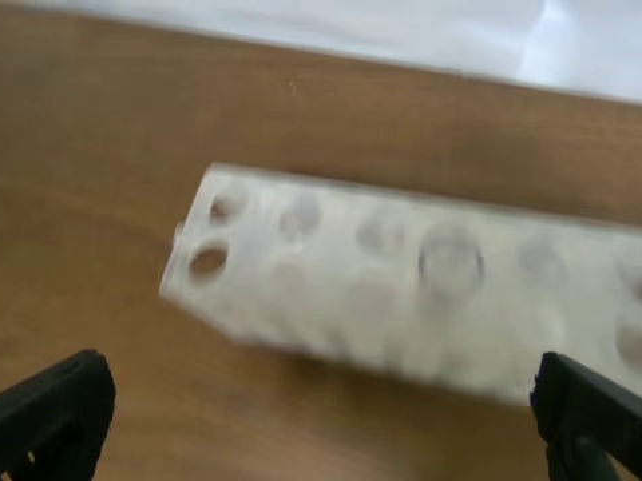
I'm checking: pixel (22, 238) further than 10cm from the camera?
yes
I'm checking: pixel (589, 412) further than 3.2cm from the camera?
yes
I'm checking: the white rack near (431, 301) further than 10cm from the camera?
yes
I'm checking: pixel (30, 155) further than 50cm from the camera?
no
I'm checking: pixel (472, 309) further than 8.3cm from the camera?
yes
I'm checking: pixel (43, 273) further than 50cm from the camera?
no
